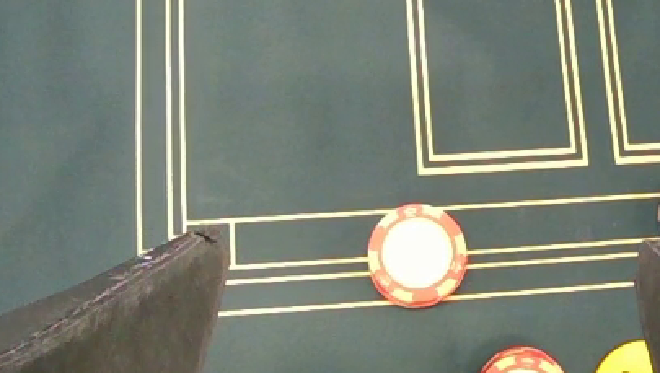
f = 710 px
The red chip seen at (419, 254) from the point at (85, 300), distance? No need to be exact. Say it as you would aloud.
Eighteen centimetres

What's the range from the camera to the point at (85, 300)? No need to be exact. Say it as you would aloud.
Eleven centimetres

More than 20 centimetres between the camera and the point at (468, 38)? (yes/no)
Yes

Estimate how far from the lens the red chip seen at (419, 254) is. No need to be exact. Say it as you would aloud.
Twenty-seven centimetres

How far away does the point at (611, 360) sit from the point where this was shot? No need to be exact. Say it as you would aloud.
Twenty-nine centimetres

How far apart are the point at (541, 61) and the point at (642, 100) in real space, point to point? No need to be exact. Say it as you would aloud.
Five centimetres

